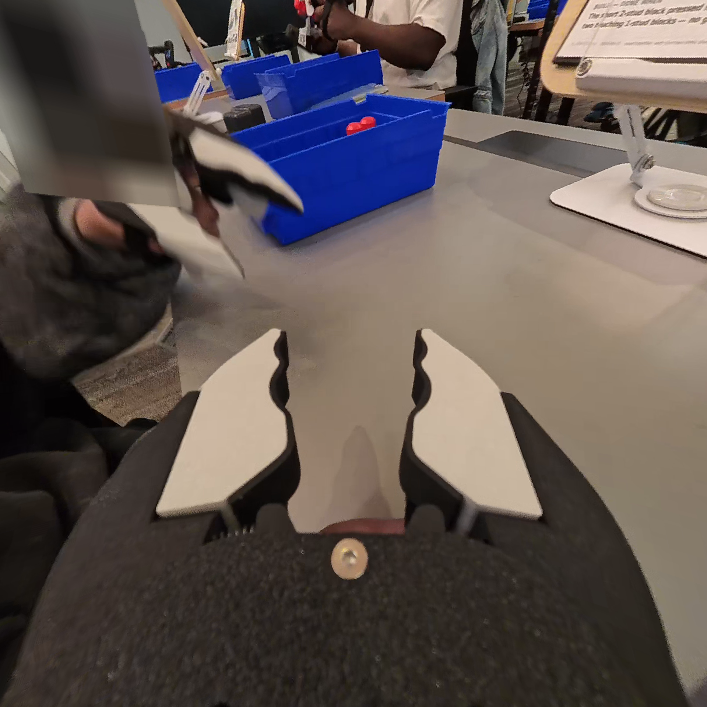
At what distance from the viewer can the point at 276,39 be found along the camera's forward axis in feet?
9.52

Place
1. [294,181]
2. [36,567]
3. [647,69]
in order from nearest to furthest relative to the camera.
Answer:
[36,567]
[647,69]
[294,181]

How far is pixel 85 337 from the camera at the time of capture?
30.6 centimetres

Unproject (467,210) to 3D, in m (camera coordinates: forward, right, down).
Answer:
(0.409, 0.157, -0.197)

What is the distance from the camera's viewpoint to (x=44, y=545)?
20.5cm

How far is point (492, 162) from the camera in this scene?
0.50 metres

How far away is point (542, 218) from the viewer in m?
0.37

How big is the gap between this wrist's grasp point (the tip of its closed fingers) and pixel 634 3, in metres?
0.41

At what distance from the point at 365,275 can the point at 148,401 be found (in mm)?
1242

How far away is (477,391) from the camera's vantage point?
0.09 metres

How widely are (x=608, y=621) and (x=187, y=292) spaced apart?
0.42m

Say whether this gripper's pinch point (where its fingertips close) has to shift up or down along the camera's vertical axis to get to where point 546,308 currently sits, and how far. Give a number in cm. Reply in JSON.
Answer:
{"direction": "up", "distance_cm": 3.1}

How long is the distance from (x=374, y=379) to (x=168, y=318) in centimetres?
158.7

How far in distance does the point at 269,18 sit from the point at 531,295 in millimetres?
4126

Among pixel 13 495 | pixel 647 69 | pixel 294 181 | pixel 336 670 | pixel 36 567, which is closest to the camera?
pixel 336 670

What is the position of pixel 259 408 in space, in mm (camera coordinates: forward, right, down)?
(84, -27, 15)

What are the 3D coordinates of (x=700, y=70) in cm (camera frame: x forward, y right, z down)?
(22.0, 25.8, -21.0)

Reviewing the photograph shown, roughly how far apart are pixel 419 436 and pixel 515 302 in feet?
0.83

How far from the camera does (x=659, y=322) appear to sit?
24.1 centimetres

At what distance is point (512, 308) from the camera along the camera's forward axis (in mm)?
276

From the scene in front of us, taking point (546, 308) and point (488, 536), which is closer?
point (488, 536)

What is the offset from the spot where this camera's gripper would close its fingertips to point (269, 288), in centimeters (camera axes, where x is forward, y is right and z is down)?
(20.8, -9.9, -6.8)

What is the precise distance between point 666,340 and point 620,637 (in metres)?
0.28

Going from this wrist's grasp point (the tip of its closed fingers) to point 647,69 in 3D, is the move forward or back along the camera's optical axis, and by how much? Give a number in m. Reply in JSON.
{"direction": "forward", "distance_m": 0.100}

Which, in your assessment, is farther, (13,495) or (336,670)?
(13,495)

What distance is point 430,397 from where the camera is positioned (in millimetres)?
89

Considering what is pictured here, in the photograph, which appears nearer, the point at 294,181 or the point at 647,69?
the point at 647,69
